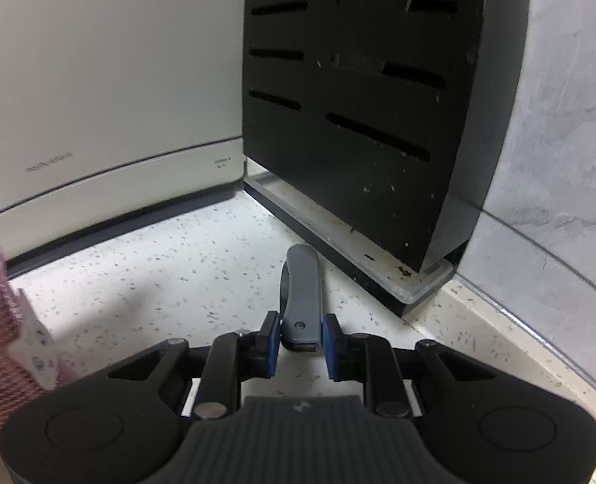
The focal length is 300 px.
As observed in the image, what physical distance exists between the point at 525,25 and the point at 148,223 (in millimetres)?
313

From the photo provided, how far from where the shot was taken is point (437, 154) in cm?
10.1

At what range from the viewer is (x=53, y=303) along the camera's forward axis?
18.3 centimetres

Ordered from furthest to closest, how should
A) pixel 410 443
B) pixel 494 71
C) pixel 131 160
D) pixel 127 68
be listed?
pixel 131 160, pixel 127 68, pixel 494 71, pixel 410 443

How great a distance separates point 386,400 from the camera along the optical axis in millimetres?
59

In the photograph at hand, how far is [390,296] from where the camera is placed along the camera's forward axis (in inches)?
5.69

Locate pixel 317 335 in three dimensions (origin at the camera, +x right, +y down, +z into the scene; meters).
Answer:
(0.009, 0.045, 0.144)

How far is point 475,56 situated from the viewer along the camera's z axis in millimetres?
74

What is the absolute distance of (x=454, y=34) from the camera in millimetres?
76

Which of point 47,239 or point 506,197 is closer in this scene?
point 506,197

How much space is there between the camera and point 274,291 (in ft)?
0.703

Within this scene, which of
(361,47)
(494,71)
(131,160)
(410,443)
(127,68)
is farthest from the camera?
(131,160)

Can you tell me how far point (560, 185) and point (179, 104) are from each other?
10.75 inches

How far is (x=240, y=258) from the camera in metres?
0.240

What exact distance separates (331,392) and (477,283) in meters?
0.104

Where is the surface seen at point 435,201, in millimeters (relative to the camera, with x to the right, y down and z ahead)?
(52, -15, 109)

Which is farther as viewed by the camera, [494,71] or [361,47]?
[361,47]

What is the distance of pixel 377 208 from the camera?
5.37 inches

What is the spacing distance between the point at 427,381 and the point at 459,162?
75mm

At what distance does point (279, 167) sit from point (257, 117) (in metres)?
0.038

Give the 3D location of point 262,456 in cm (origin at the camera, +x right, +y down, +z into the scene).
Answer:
(-0.6, 3.6, 4.3)

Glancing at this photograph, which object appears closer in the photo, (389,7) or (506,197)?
(389,7)

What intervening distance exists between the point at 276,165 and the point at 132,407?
16.6 centimetres
